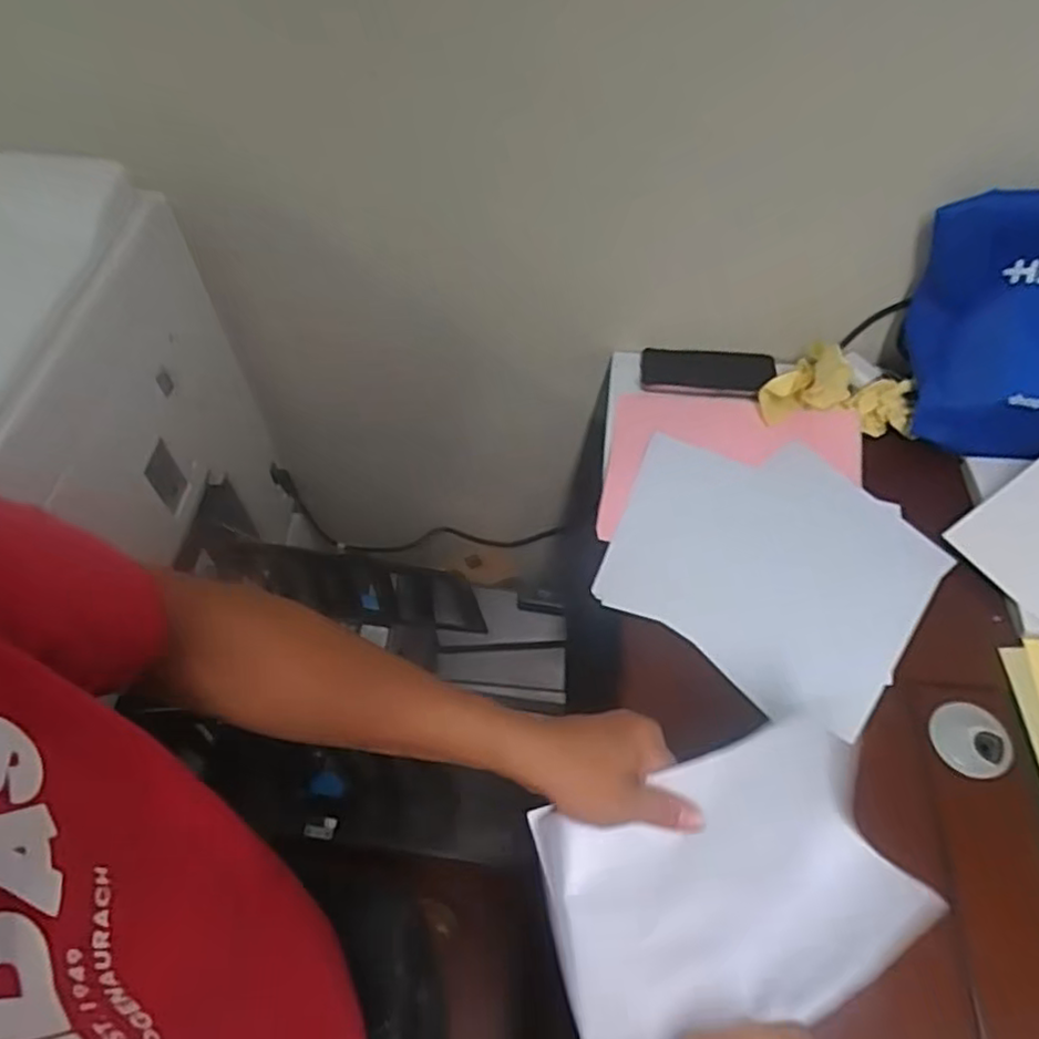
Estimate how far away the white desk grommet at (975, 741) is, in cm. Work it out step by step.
Edges: (929, 740), (1011, 740)
Physical size ≈ 7.4 cm
Size in pixels = 1011 − 929 = 82 px
Focal length ≈ 730 px
Depth = focal length × physical size ÷ size in pixels = 730 × 7.4 ÷ 82 = 65.9 cm
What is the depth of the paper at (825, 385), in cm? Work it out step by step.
Edges: (759, 391), (910, 411)
Physical size ≈ 17.8 cm
Size in pixels = √((910 − 759)² + (411 − 391)²) = 152 px
Depth = focal length × physical size ÷ size in pixels = 730 × 17.8 ÷ 152 = 85.5 cm
